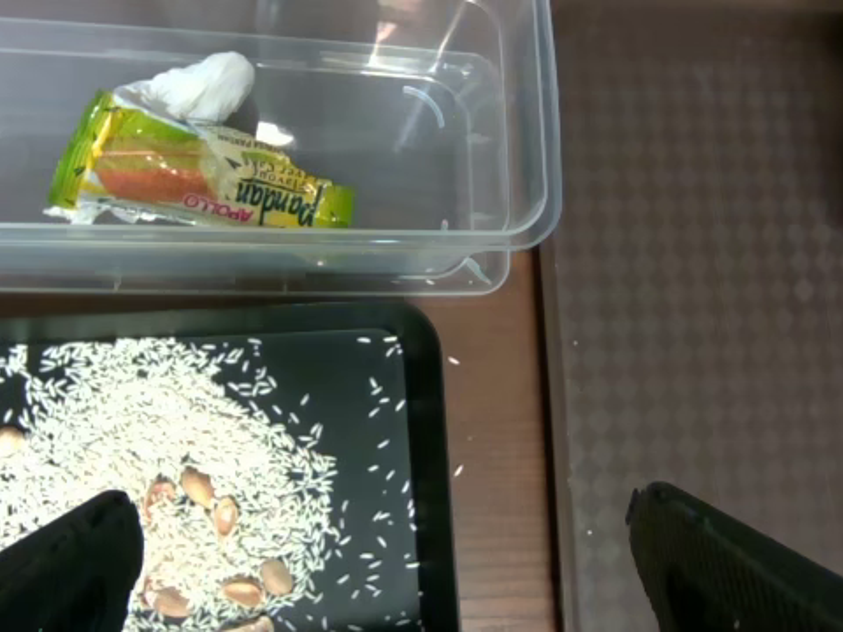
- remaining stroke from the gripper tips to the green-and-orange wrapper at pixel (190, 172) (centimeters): 20.2
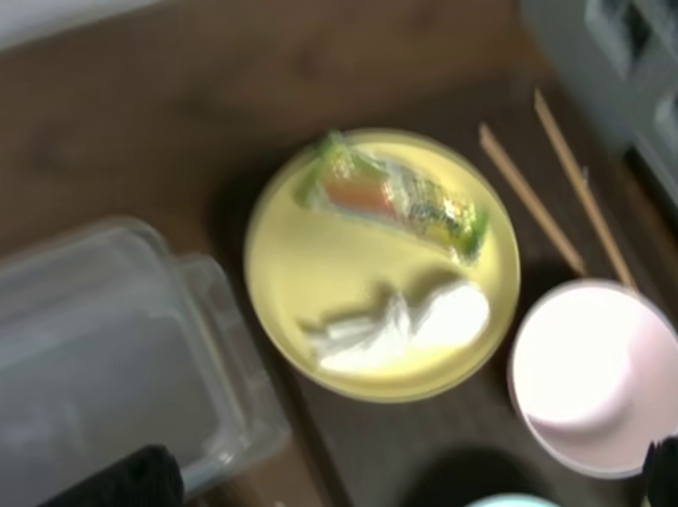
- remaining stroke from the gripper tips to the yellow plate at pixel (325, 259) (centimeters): 26.5
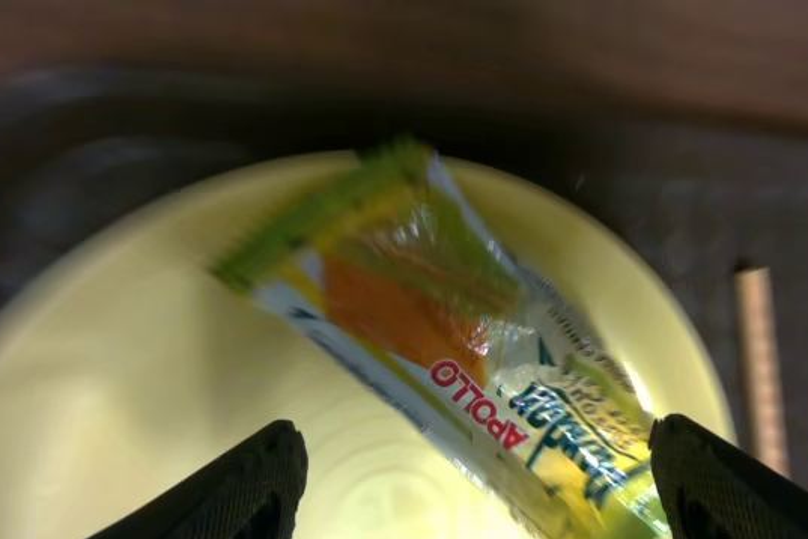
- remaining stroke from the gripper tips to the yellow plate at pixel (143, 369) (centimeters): 1.7
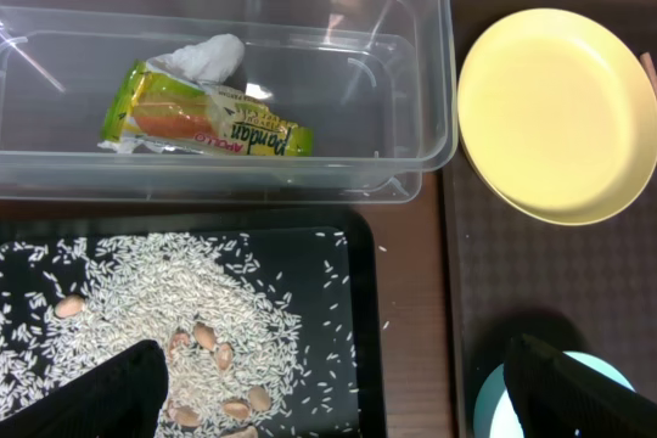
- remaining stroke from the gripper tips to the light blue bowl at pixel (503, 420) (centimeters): 12.4
